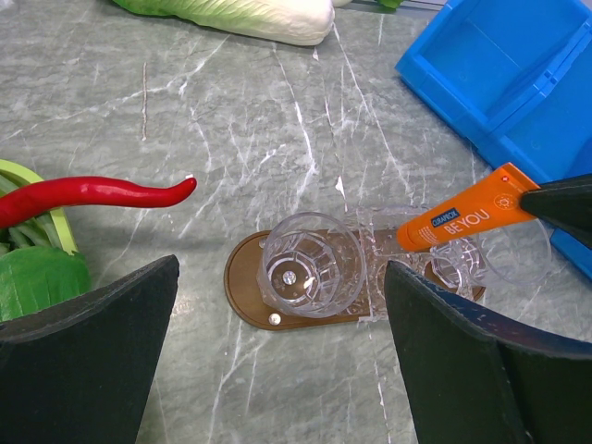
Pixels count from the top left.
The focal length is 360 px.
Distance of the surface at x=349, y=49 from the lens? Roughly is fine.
The surface at x=349, y=49 sits about 52 cm away.
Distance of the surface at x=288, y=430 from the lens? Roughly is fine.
The surface at x=288, y=430 sits about 35 cm away.
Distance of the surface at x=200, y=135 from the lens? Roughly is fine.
The surface at x=200, y=135 sits about 42 cm away.
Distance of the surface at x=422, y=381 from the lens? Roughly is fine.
The surface at x=422, y=381 sits about 10 cm away.
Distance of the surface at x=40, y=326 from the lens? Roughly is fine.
The surface at x=40, y=326 sits about 8 cm away.
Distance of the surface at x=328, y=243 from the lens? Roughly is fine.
The surface at x=328, y=243 sits about 34 cm away.
